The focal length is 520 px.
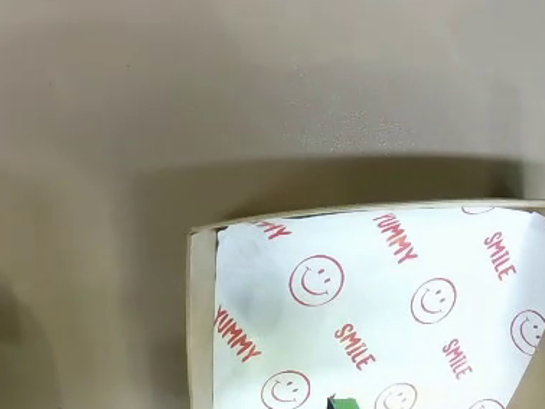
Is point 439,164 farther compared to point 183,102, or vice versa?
point 439,164

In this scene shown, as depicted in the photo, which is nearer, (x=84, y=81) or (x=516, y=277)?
(x=84, y=81)

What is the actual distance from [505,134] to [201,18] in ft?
0.355

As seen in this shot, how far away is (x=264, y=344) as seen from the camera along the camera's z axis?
169 millimetres

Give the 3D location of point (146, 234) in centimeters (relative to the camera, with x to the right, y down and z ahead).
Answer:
(-3.8, 0.9, 15.4)

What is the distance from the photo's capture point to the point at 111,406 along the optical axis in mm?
168

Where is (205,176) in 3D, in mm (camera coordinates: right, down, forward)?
(-20, -8, 153)

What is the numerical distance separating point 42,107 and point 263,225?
73 millimetres

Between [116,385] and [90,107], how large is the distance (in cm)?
9.4

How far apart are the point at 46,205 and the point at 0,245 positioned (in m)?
0.020

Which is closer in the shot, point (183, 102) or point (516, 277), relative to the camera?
point (183, 102)

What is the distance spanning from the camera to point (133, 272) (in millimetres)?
156

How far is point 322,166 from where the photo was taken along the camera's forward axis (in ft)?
0.524

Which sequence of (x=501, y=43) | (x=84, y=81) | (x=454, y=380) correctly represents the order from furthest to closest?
(x=454, y=380) > (x=501, y=43) > (x=84, y=81)

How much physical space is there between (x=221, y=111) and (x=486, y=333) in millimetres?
127

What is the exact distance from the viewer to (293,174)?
15.9 cm

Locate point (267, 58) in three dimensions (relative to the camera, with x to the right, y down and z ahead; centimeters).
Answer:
(-0.1, -4.2, 14.7)

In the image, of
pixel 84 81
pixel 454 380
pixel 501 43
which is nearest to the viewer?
pixel 84 81

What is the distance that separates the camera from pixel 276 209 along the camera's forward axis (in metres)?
0.161

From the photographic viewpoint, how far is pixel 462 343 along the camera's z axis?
0.185 metres

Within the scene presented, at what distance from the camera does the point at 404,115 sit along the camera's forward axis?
0.527ft

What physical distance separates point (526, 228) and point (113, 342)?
0.148 meters

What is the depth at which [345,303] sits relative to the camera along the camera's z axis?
0.170 metres
